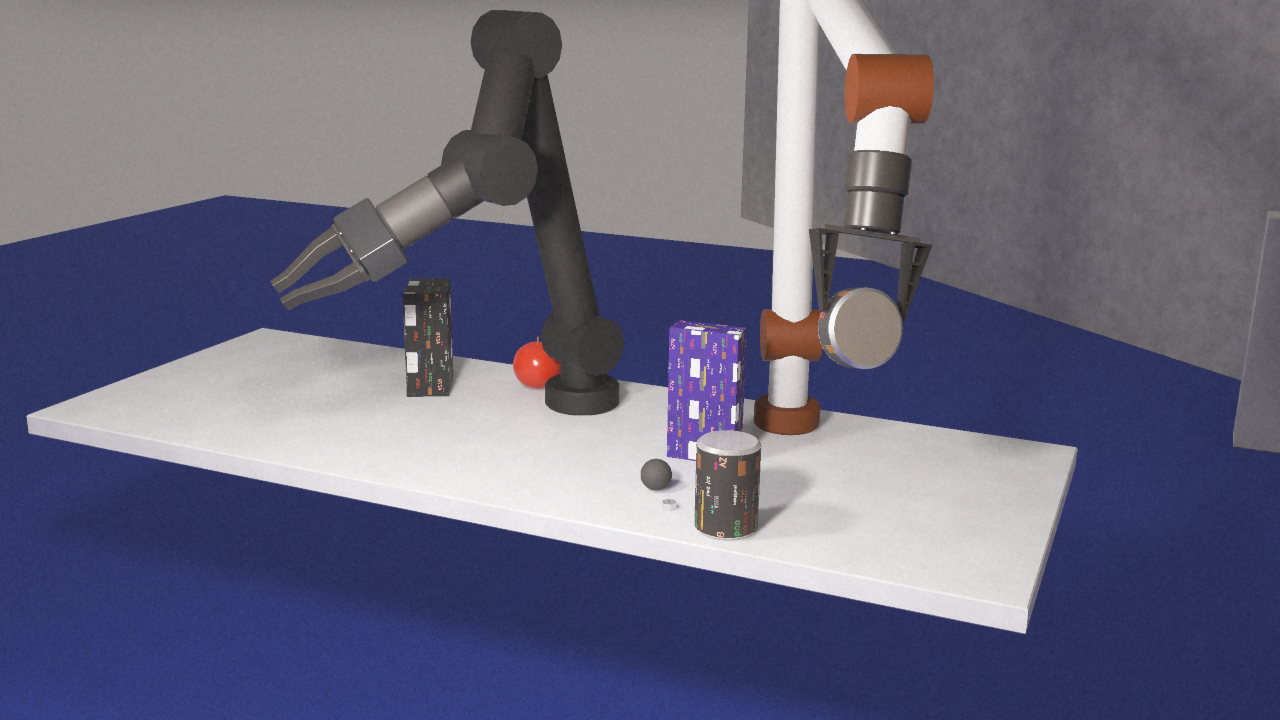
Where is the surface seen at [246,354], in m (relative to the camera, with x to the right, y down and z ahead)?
(-0.654, -0.009, 2.154)

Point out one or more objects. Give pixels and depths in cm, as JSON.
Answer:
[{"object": "box", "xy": [428, 337], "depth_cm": 193.1}, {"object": "can", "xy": [860, 328], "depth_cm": 134.6}]

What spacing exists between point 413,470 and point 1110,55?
3.92 meters

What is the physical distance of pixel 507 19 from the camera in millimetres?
1674

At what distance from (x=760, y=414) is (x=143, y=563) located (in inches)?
70.91

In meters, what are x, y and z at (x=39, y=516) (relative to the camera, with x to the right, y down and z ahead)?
(-1.500, 0.391, 3.237)

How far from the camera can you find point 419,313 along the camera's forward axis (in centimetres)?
191.9

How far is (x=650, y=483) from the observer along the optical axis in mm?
1604

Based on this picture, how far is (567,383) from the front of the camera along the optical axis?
190.0cm

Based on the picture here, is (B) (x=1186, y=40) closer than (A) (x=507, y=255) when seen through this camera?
Yes

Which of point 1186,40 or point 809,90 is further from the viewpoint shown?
point 1186,40

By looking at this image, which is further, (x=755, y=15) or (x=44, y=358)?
(x=755, y=15)

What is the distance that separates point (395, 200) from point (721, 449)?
0.51m

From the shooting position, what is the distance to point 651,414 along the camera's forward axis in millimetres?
1896

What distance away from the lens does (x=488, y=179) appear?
1.57 m

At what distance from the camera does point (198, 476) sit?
11.485 ft

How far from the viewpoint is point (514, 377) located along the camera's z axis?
205.5cm

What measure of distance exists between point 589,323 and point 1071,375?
3.06 m
